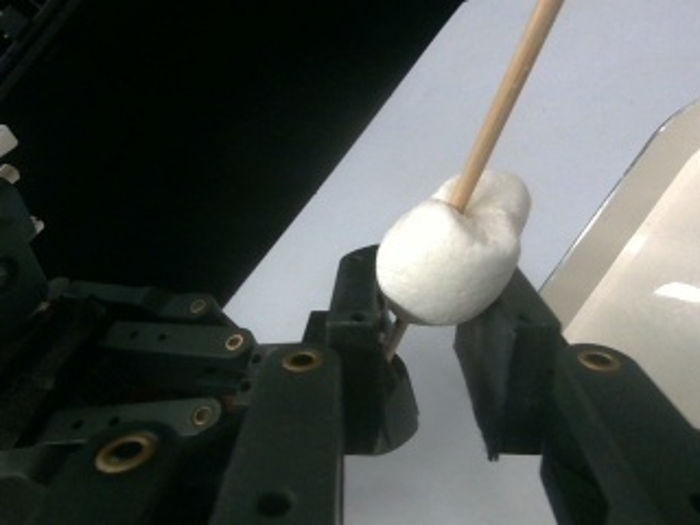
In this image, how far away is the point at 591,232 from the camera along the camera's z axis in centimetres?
18.8

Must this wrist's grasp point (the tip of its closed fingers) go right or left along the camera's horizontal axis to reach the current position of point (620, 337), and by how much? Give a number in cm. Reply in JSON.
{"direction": "right", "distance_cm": 8.6}

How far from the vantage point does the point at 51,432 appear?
0.395ft

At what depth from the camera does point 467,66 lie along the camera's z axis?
397 millimetres

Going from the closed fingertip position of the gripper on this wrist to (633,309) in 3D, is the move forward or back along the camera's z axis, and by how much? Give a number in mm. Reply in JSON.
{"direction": "forward", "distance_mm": 62}

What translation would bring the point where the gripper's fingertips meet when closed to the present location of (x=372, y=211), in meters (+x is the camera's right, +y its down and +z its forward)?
(0.004, -0.047, 0.261)

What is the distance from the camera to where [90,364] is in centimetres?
13.8

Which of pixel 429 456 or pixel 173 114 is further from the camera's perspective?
pixel 173 114

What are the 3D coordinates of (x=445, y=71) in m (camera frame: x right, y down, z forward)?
(0.087, -0.174, 0.428)

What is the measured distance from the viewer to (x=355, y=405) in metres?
0.079

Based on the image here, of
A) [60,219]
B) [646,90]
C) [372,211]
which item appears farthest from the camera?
[60,219]

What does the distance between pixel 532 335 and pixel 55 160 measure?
3.370 feet

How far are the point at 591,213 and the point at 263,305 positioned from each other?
0.941 ft

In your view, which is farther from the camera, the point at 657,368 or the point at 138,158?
the point at 138,158

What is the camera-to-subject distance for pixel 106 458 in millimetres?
56

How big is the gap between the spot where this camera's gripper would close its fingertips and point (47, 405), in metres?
0.098

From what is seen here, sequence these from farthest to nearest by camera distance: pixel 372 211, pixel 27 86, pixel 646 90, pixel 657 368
pixel 27 86, pixel 372 211, pixel 646 90, pixel 657 368

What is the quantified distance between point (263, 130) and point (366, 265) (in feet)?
3.091

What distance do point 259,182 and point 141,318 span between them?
0.901 m

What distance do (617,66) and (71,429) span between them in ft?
0.991

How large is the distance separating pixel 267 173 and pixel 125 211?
0.944 feet

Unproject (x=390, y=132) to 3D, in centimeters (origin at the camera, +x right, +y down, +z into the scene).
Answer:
(3.8, -11.9, 43.4)

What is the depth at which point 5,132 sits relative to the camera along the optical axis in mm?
120

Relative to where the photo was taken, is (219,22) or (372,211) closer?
(372,211)

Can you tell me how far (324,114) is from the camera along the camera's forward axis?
100.8cm

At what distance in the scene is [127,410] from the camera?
0.389 feet

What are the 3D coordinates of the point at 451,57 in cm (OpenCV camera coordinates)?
(9.5, -18.9, 43.4)
